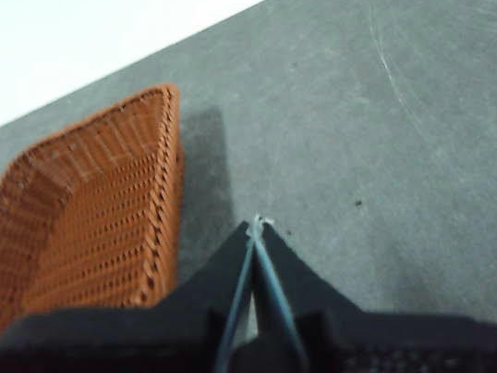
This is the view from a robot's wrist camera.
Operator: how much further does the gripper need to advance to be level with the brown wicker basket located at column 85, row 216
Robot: About 22.9 cm
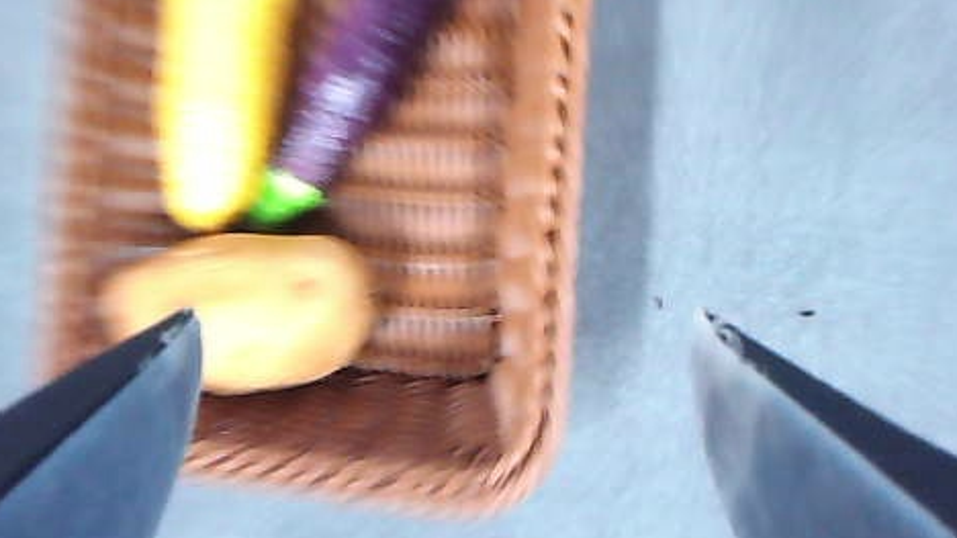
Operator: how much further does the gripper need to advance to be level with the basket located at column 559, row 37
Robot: About 18.2 cm
